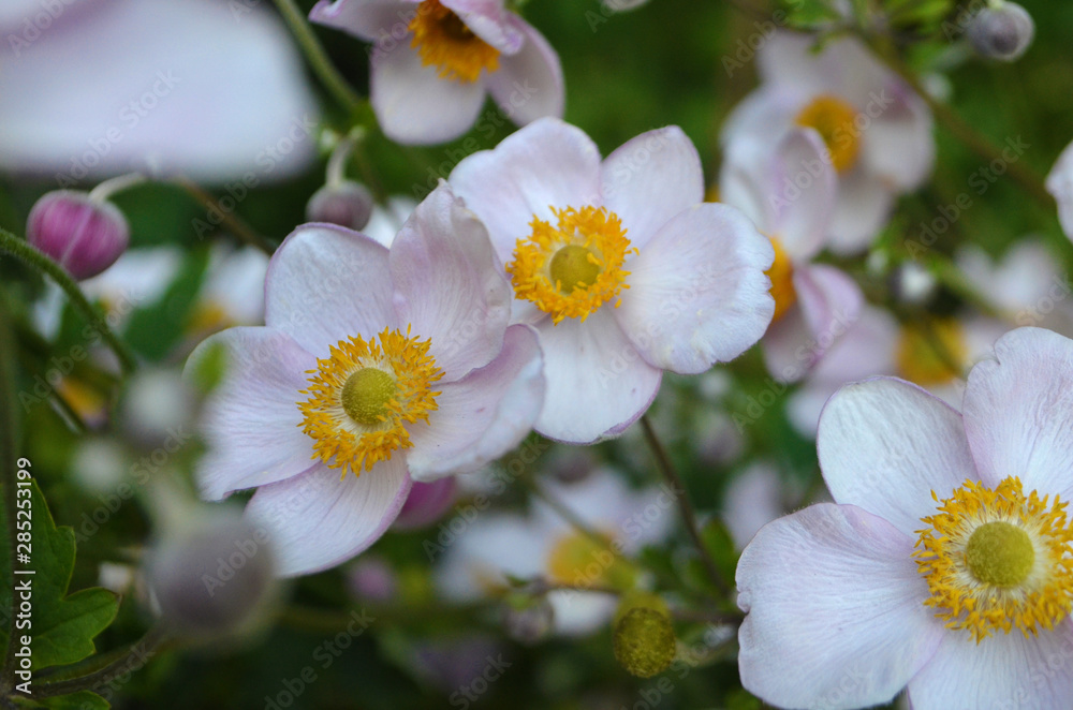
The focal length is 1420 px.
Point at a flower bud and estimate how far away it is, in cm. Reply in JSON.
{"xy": [212, 576], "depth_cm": 16.5}
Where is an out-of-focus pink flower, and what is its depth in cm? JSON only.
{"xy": [844, 124], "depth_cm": 30.3}
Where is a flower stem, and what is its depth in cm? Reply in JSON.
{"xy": [681, 504], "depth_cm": 22.3}
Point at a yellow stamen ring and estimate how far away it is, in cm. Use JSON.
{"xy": [368, 399], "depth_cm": 21.8}
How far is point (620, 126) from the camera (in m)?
0.372
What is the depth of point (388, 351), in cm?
21.9
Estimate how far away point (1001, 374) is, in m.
0.202
